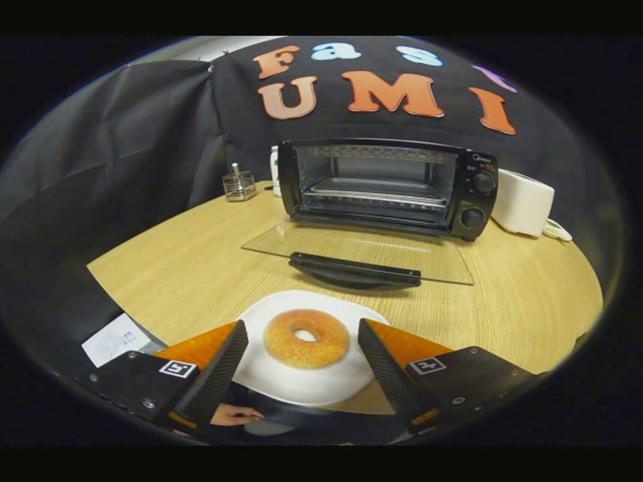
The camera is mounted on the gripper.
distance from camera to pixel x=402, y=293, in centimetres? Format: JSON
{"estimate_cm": 24.2}
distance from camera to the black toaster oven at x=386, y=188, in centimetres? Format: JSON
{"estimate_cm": 41.4}
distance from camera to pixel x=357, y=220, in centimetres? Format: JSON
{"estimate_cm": 38.1}
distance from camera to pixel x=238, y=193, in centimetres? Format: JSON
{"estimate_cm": 64.2}
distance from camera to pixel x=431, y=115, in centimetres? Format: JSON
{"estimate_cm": 57.6}
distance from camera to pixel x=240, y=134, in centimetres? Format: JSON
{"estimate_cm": 90.2}
